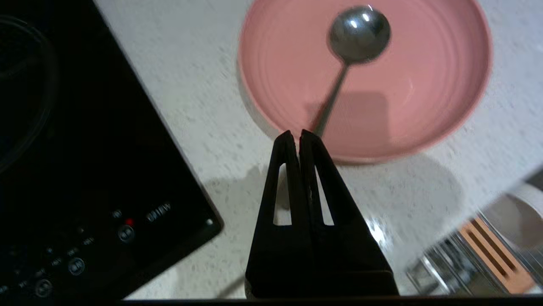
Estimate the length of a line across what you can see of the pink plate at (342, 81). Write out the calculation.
Actual span ≈ 18.3 cm
Opposite edges: (242, 81), (487, 81)
Span in the image = 487 - 242 = 245 px
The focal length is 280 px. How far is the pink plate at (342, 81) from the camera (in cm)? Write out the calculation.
Depth = focal length × actual span / span in the image = 280 × 18.3 / 245 = 20.9 cm
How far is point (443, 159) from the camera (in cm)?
21.9
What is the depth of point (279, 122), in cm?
22.3
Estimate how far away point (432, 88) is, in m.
0.23
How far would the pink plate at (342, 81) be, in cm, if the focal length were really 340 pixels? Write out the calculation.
Depth = focal length × actual span / span in the image = 340 × 18.3 / 245 = 25.4 cm
